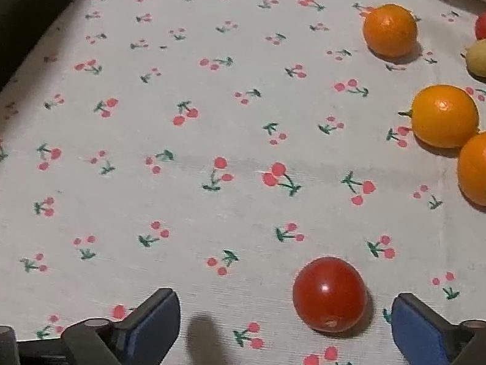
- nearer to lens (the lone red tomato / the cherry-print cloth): the lone red tomato
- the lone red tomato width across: 29 millimeters
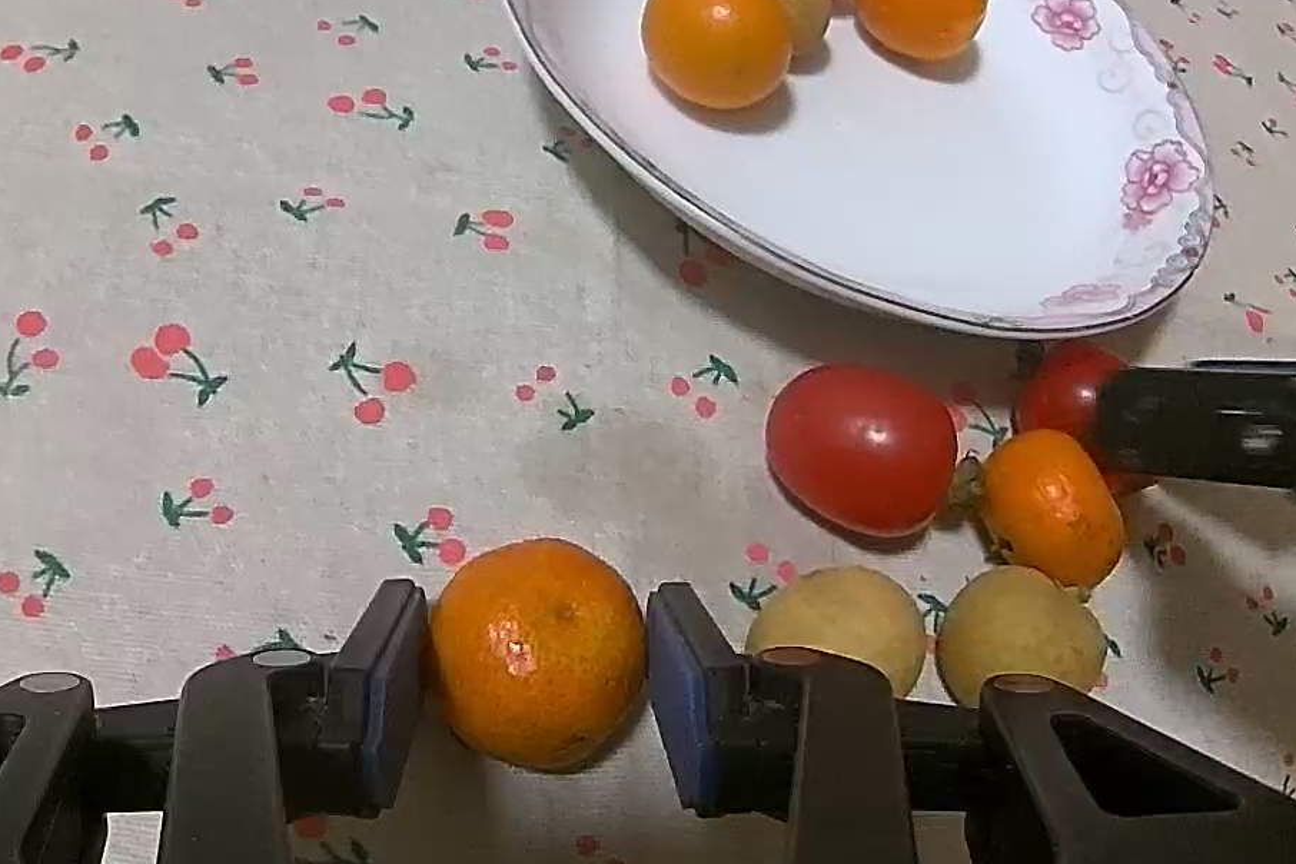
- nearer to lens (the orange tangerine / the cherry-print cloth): the orange tangerine
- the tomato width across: 36 millimeters
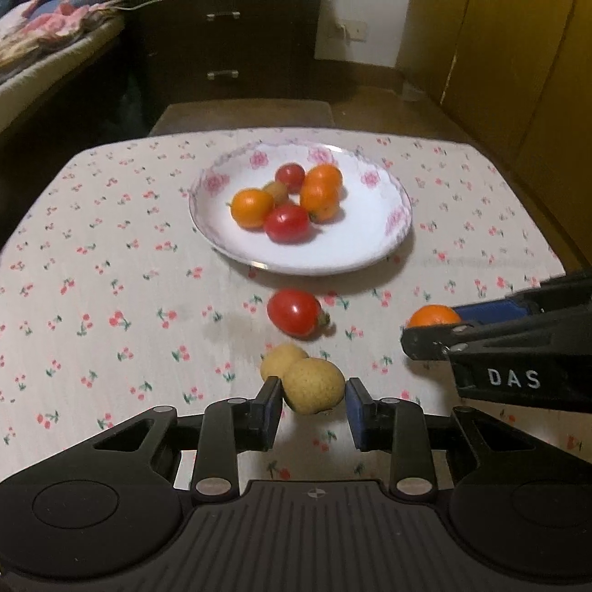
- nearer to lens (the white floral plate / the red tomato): the red tomato
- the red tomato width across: 37 millimeters
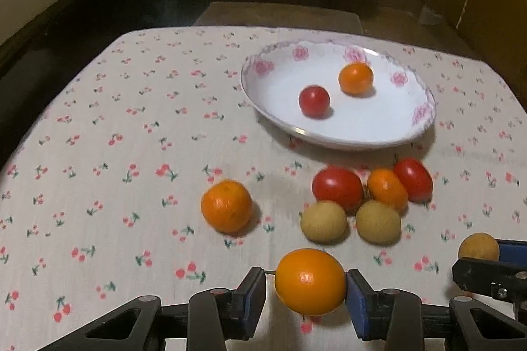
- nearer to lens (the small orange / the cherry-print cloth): the cherry-print cloth
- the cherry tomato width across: 29 millimeters
